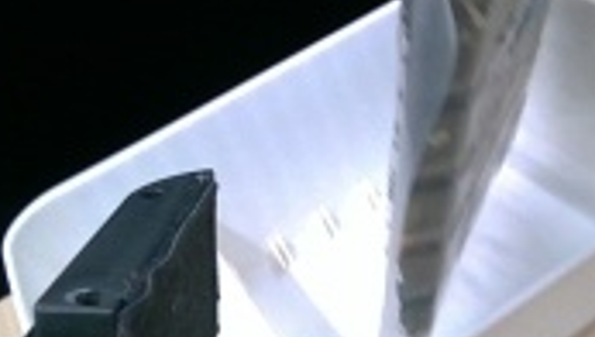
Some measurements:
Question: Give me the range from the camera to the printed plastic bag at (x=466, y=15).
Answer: 161mm.

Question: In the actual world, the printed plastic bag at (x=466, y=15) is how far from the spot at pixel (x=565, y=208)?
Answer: 198mm.

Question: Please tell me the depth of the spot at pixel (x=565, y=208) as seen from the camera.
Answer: 332mm.

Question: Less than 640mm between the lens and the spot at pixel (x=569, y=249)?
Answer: Yes.

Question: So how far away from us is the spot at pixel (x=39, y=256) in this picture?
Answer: 311mm.

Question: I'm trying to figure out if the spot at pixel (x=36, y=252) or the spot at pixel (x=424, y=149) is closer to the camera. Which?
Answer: The spot at pixel (x=424, y=149).

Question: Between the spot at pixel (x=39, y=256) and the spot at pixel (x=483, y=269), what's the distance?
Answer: 186mm.

